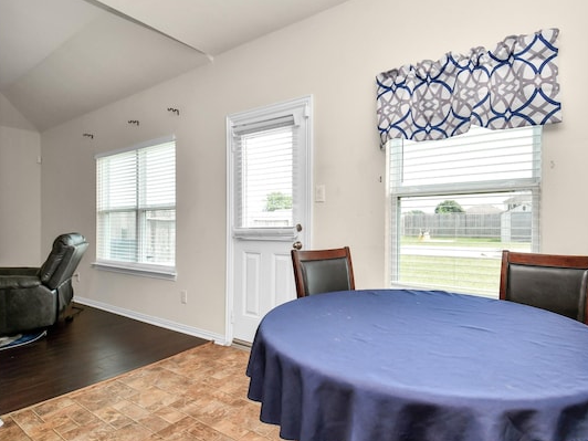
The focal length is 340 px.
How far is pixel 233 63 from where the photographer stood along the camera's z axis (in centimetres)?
329

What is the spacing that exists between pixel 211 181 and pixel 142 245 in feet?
4.90

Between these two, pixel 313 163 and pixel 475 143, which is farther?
pixel 313 163

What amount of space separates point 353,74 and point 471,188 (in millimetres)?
1187

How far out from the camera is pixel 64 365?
2810mm

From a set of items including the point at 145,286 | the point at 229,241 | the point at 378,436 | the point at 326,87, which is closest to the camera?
the point at 378,436

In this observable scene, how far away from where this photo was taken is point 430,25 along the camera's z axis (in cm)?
218

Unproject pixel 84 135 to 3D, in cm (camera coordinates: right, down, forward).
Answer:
(-291, -118, 495)

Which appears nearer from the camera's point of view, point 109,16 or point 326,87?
point 326,87

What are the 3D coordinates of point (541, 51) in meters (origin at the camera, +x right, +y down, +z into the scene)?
(1.31, -0.89, 1.76)

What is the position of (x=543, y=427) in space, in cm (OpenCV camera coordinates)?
(48, 40, 63)

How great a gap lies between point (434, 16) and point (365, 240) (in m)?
1.53

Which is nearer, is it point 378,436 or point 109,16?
point 378,436

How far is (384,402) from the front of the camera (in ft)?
2.28

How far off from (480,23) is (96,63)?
13.1 ft

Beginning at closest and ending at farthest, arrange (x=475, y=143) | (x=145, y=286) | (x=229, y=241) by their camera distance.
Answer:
(x=475, y=143) < (x=229, y=241) < (x=145, y=286)

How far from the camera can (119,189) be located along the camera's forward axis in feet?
15.0

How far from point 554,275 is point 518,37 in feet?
4.29

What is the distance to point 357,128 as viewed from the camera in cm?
250

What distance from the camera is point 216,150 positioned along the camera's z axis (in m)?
3.42

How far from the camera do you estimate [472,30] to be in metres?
2.03

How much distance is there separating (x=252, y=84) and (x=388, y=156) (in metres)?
1.51

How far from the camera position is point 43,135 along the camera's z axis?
5831 mm
